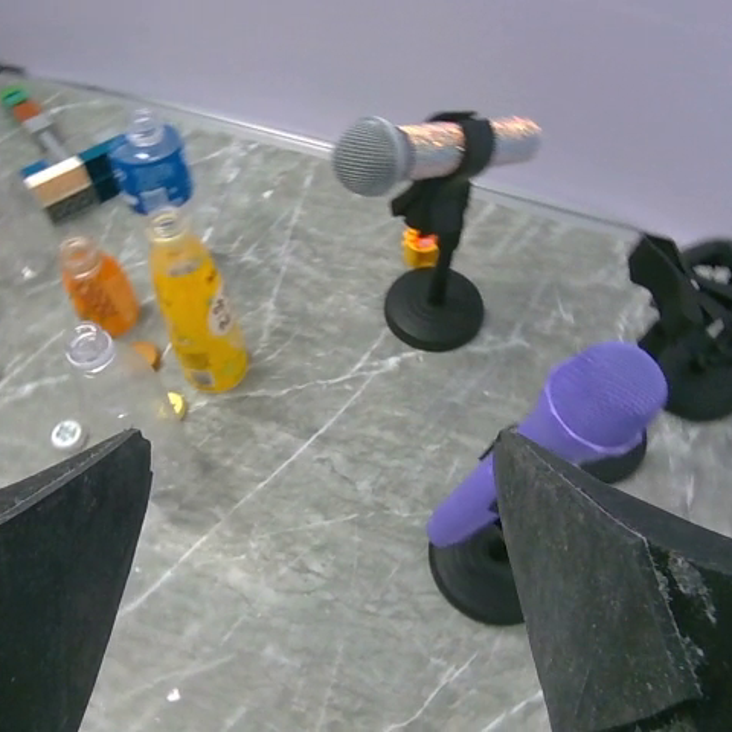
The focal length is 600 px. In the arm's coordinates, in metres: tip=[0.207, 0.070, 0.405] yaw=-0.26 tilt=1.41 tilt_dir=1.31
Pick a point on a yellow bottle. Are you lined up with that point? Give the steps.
Yellow bottle: pixel (203, 328)
Where the gripper would land, going straight down: (355, 631)
Offset right in the image ≈ -0.130 m
Offset up in the image ≈ 0.231 m
Image right, in the arm's axes = (cos(yaw), sin(yaw)) = (cos(-0.26), sin(-0.26)) = (0.966, -0.257)
Image up, in the arm's axes = (-sin(yaw), cos(yaw)) = (0.257, 0.966)
Move = offset right · image right + offset up · image up = -0.130 · (0.966, -0.257) + 0.231 · (0.257, 0.966) = (-0.066, 0.257) m
Goal = tip + move = (0.207, 0.070) + (-0.066, 0.257) = (0.141, 0.327) m
Distance to move = √((-0.066)² + 0.257²) = 0.265 m
Lined up (within 0.02 m)? 0.265 ≥ 0.02, so no
